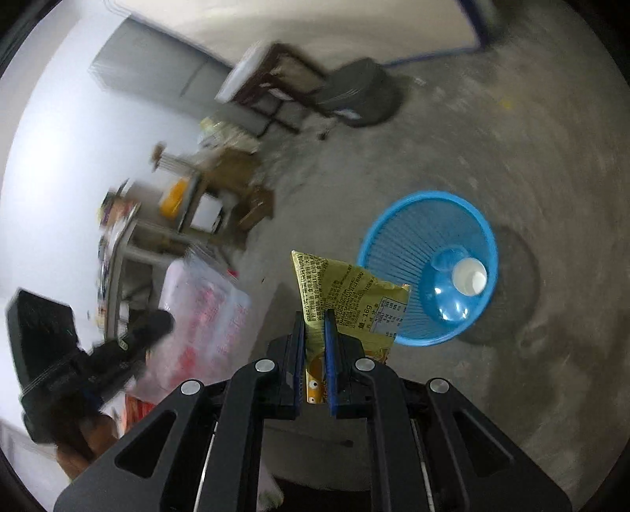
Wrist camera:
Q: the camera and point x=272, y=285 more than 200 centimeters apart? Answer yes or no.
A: No
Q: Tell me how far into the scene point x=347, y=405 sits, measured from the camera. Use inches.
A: 2.4 inches
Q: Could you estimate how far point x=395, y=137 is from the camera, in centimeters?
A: 72.2 centimeters
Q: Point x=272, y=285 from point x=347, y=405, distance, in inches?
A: 39.8 inches
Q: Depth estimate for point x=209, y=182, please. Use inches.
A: 45.9 inches
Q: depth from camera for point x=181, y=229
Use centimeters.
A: 112.2 centimeters
